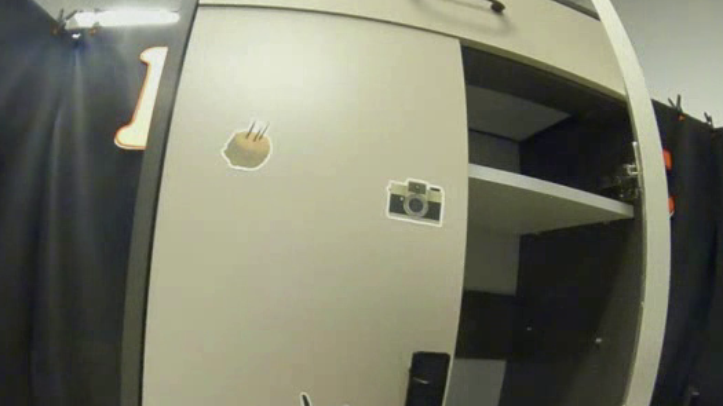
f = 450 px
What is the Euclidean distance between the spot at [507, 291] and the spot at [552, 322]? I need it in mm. Approx. 113 mm.
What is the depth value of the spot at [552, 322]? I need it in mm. Approx. 551 mm.
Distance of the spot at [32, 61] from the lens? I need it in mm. Approx. 684 mm.
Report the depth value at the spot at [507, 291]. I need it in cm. Approx. 65.3 cm.
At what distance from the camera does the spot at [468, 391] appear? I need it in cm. Approx. 61.7 cm.
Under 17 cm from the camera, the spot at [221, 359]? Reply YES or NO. NO.
